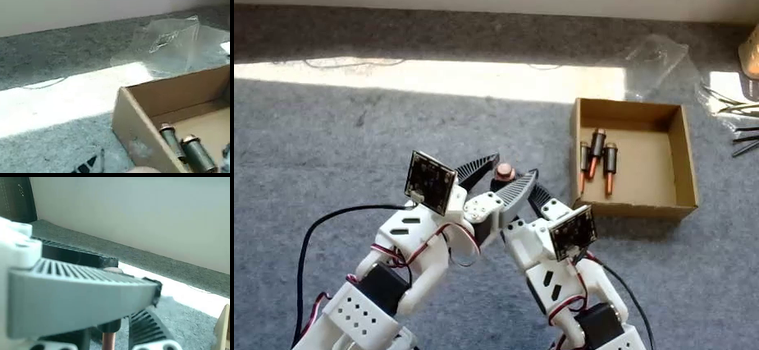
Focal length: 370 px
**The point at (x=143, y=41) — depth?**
501 millimeters.

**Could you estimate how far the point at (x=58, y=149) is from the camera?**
335 millimeters.

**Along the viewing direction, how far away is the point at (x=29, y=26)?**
497 millimeters.

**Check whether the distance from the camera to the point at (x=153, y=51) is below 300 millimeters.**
No.

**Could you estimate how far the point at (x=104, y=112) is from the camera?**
384 millimeters.

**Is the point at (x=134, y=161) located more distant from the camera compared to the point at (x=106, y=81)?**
No.

